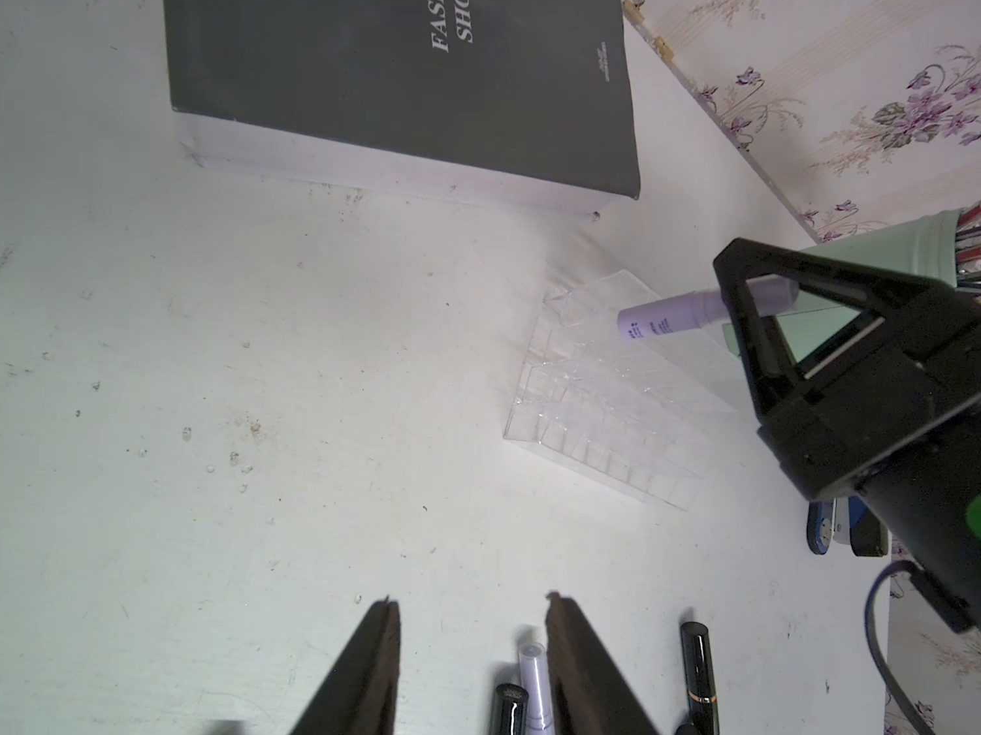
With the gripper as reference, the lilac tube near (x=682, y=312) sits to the right.
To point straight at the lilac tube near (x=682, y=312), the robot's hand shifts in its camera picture up.
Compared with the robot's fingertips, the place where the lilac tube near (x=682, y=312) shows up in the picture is higher.
